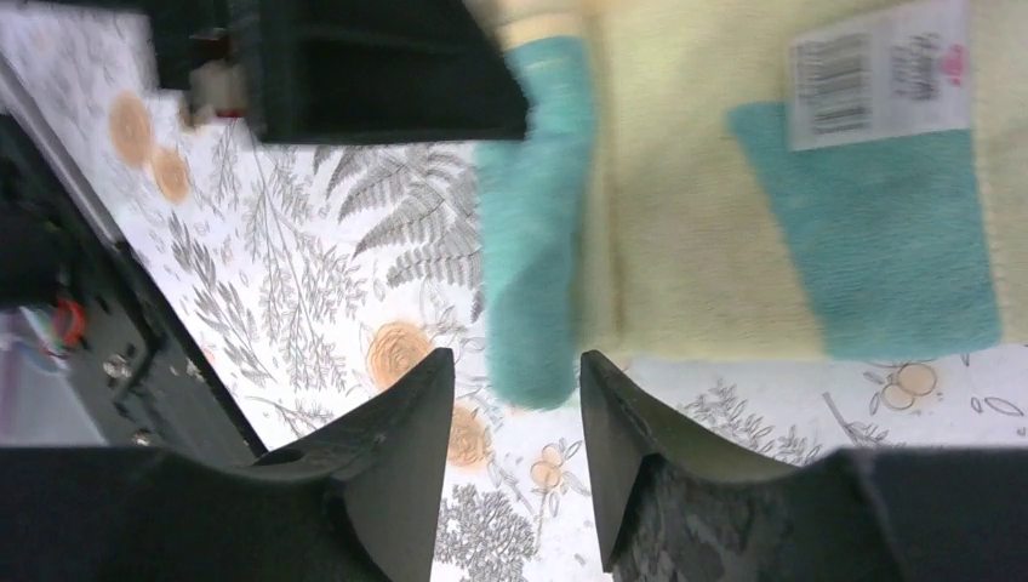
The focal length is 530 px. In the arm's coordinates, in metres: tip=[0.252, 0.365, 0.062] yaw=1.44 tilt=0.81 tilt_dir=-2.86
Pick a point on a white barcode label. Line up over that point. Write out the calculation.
White barcode label: pixel (878, 72)
Going straight down, the gripper lands at: (552, 335)
Gap right in the picture ~ 0.088 m
Gap up in the picture ~ 0.078 m
Picture right, in the arm's axes = (cos(yaw), sin(yaw)) = (cos(1.44), sin(1.44)) = (0.130, 0.991)
Picture up, in the arm's axes = (-sin(yaw), cos(yaw)) = (-0.991, 0.130)
Move = gap right * picture right + gap up * picture up = 0.088 * (0.130, 0.991) + 0.078 * (-0.991, 0.130) = (-0.066, 0.097) m
New position = tip + move = (0.252, 0.365) + (-0.066, 0.097) = (0.186, 0.462) m
Length of the move = sqrt((-0.066)**2 + 0.097**2) = 0.117 m
Lined up already (within 0.02 m)? 0.117 >= 0.02, so no
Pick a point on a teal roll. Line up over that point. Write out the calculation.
Teal roll: pixel (532, 255)
Going straight down, the gripper lands at: (552, 335)
Gap right in the picture ~ -0.007 m
Gap up in the picture ~ 0.027 m
Picture right, in the arm's axes = (cos(yaw), sin(yaw)) = (cos(1.44), sin(1.44)) = (0.130, 0.991)
Picture up, in the arm's axes = (-sin(yaw), cos(yaw)) = (-0.991, 0.130)
Move = gap right * picture right + gap up * picture up = -0.007 * (0.130, 0.991) + 0.027 * (-0.991, 0.130) = (-0.028, -0.003) m
New position = tip + move = (0.252, 0.365) + (-0.028, -0.003) = (0.224, 0.362) m
Length of the move = sqrt((-0.028)**2 + (-0.003)**2) = 0.028 m
Lined up already (within 0.02 m)? 0.028 >= 0.02, so no
